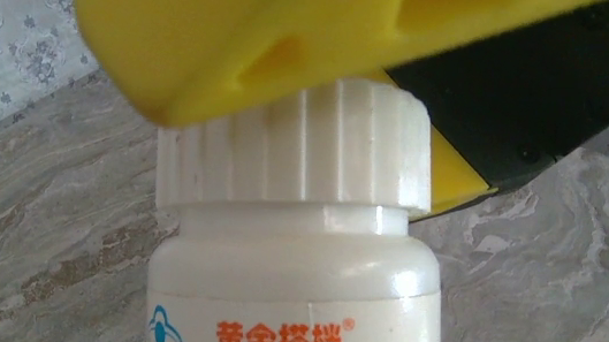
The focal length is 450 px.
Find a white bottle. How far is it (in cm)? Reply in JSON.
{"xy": [294, 299], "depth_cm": 5.0}
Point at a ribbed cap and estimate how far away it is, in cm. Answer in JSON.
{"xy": [344, 139], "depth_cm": 5.2}
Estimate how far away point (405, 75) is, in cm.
12.1
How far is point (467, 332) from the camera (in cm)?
34.6
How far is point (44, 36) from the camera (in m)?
0.512
